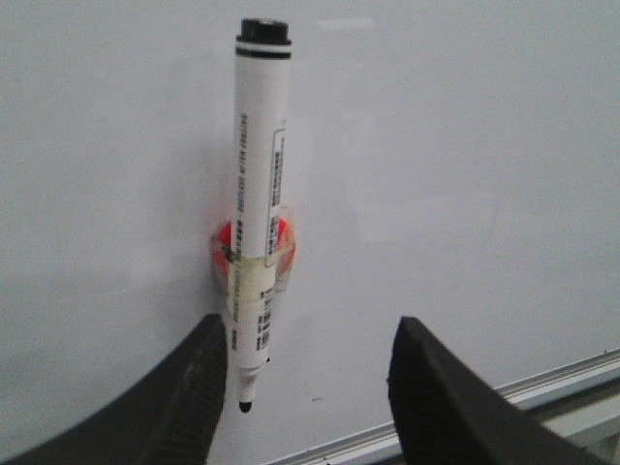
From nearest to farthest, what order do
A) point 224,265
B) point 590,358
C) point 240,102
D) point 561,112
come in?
point 240,102, point 224,265, point 561,112, point 590,358

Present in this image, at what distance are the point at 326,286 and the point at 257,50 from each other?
0.364ft

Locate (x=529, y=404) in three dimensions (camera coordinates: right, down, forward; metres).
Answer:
(0.125, 0.110, 0.276)

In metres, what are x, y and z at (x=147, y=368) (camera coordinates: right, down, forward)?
(-0.066, 0.063, 0.194)

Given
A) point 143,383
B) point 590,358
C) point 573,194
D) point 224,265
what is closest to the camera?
point 143,383

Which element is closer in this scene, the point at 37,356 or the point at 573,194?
the point at 37,356

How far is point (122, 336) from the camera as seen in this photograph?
185mm

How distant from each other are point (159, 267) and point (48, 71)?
0.075m

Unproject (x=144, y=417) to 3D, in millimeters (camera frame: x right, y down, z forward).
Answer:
(-24, 30, 71)

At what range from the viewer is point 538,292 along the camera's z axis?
251 millimetres

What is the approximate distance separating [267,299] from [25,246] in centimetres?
8.2

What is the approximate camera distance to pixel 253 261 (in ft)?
0.505

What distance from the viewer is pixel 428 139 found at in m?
0.194

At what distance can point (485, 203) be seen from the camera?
217 mm

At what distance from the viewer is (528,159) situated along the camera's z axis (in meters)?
0.215

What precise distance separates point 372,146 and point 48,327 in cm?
13.7

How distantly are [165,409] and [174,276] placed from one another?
0.114 m

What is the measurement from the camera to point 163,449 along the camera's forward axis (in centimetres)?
6.4

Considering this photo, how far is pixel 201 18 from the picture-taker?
15.1 cm

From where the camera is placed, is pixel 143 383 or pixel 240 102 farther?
pixel 240 102

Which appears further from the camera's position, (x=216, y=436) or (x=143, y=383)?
(x=216, y=436)

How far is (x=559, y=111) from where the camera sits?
0.690 ft

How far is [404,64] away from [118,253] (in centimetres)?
12.5
